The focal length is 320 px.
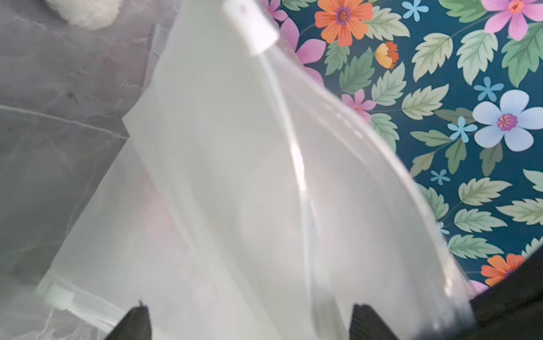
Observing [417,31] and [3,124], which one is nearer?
[3,124]

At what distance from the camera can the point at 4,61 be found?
0.611ft

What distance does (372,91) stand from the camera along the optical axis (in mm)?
532

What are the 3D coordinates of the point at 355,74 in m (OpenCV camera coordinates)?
(0.137, -0.149, 0.530)

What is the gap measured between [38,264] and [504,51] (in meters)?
0.55

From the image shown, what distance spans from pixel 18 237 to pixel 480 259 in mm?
676

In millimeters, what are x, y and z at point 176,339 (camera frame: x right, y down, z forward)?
(-61, 99, 211)

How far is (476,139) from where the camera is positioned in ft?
1.67

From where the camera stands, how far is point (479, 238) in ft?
1.93

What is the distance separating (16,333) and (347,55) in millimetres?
505

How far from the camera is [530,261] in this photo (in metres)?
0.09

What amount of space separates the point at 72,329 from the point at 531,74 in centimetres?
56.2

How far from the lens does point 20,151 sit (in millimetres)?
180

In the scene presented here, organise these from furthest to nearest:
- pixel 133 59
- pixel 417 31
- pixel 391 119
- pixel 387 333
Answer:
pixel 391 119 > pixel 417 31 > pixel 133 59 > pixel 387 333

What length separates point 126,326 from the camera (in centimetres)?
8.5

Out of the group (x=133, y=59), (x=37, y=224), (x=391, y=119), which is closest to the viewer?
(x=37, y=224)

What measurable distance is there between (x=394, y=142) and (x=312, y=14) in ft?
0.80

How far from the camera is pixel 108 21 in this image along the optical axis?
0.727 feet

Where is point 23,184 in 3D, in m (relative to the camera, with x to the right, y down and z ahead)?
(-0.139, 0.007, 0.175)

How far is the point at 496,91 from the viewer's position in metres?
0.47

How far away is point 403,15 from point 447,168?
24.3cm

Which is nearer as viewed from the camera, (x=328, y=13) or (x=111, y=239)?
(x=111, y=239)
